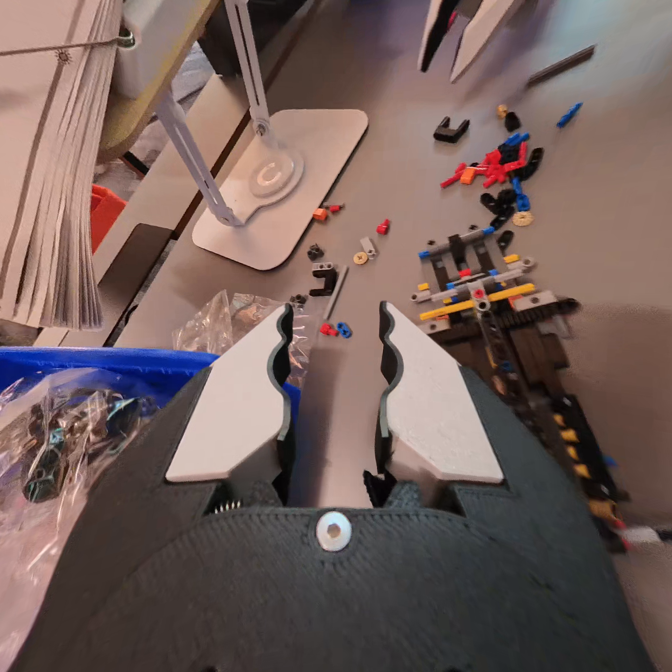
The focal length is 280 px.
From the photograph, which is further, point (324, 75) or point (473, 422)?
point (324, 75)

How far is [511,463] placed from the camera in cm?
6.4

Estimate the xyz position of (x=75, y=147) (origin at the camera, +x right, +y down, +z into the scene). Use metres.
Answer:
(-0.134, -0.097, 0.145)

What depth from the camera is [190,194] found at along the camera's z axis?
411 mm

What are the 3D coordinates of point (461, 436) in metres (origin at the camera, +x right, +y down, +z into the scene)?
(0.031, 0.025, 0.070)

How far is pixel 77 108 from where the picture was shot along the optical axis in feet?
0.467

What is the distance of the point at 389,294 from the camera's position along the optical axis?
0.798ft

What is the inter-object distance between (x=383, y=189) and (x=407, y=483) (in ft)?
0.949

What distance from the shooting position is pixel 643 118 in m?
0.217

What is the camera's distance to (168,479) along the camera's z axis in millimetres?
61

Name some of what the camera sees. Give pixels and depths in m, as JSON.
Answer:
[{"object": "blue bin", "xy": [109, 360], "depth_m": 0.195}]

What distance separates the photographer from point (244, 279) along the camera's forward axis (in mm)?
312

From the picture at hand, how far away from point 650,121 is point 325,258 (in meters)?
0.271

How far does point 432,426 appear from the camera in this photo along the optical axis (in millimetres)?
72

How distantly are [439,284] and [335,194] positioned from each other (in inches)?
6.50

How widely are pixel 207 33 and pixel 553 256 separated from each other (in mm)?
596

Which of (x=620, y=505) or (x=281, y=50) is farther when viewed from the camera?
(x=281, y=50)

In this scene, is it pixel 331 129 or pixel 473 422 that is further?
pixel 331 129
